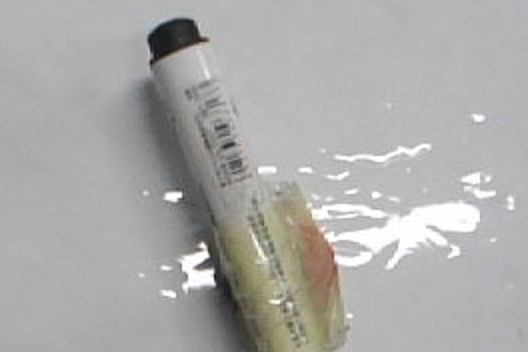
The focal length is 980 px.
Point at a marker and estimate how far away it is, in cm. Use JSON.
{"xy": [273, 253], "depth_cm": 24.7}
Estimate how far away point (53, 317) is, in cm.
26.3
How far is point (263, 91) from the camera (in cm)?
26.3
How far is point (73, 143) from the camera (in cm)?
25.9
